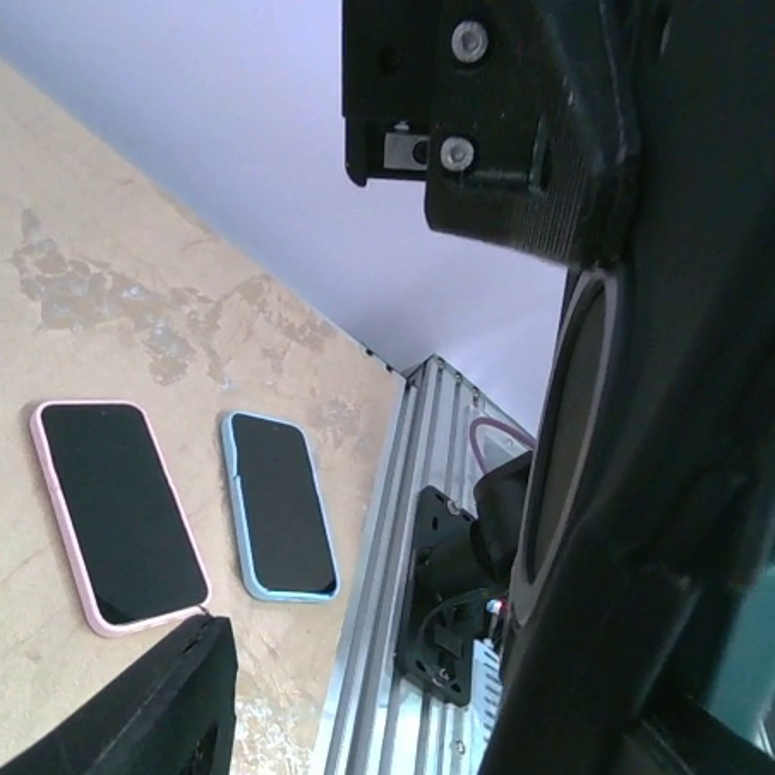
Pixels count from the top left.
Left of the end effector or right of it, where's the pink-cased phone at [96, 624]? Left.
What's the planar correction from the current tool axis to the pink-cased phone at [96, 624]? 15.3 centimetres to the left, 18.5 centimetres down.
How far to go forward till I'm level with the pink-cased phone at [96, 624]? ~20.1 centimetres.
